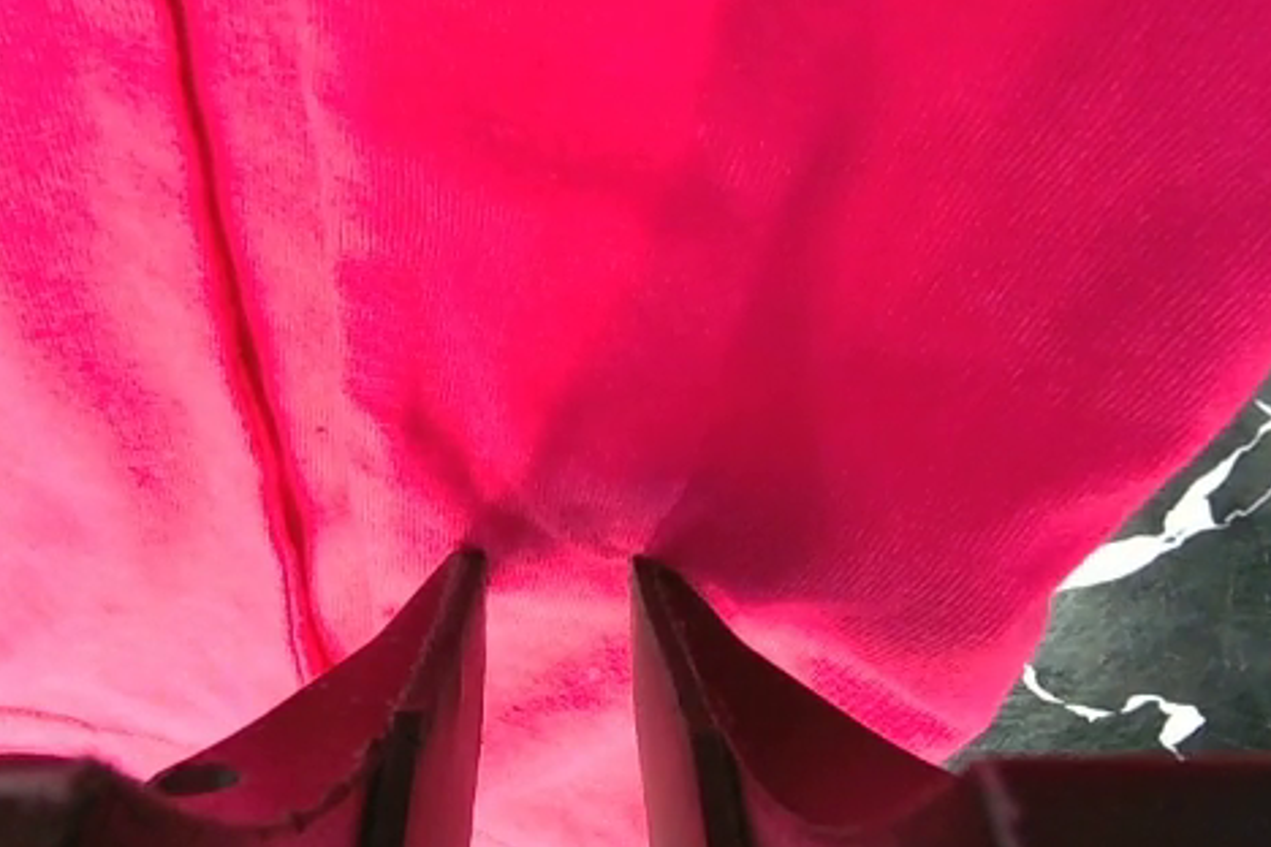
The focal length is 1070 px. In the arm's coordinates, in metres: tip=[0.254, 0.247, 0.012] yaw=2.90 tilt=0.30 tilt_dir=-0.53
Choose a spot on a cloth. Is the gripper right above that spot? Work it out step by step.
Cloth: at (560, 153)
Going straight down, the gripper lands at: (555, 573)
Gap right in the image ≈ 0.002 m
Gap up in the image ≈ 0.067 m
Image right, in the arm's axes = (cos(yaw), sin(yaw)) = (cos(2.90), sin(2.90)) = (-0.971, 0.239)
Image up, in the arm's axes = (-sin(yaw), cos(yaw)) = (-0.239, -0.971)
Move = gap right * image right + gap up * image up = 0.002 * (-0.971, 0.239) + 0.067 * (-0.239, -0.971) = (-0.018, -0.065) m
Target = tip + move = (0.254, 0.247) + (-0.018, -0.065) = (0.236, 0.182) m
Length of the move = sqrt((-0.018)^2 + (-0.065)^2) = 0.067 m
Lined up (within 0.02 m)? 0.067 >= 0.02, so no
